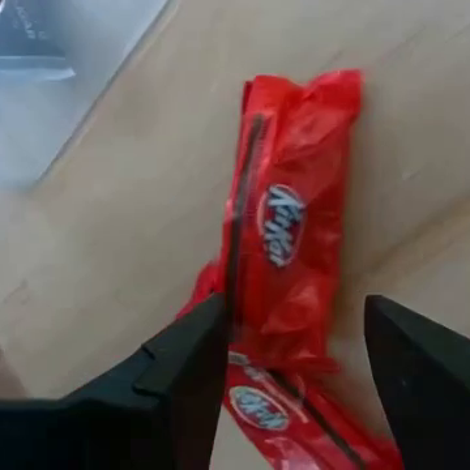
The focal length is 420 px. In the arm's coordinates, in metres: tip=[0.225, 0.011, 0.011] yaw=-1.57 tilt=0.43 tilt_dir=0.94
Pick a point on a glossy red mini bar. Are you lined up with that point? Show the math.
Glossy red mini bar: pixel (287, 223)
Where the gripper would land: (301, 309)
Gap right in the picture ≈ -0.004 m
Gap up in the picture ≈ 0.023 m
Picture right, in the arm's axes = (cos(yaw), sin(yaw)) = (cos(-1.57), sin(-1.57)) = (0.001, -1.000)
Picture up, in the arm's axes = (-sin(yaw), cos(yaw)) = (1.000, 0.001)
Move = gap right × picture right + gap up × picture up = -0.004 × (0.001, -1.000) + 0.023 × (1.000, 0.001) = (0.023, 0.004) m
New position = tip + move = (0.225, 0.011) + (0.023, 0.004) = (0.248, 0.015) m
Length of the move = √(0.023² + 0.004²) = 0.023 m
Lined up (within 0.02 m)? 0.023 ≥ 0.02, so no
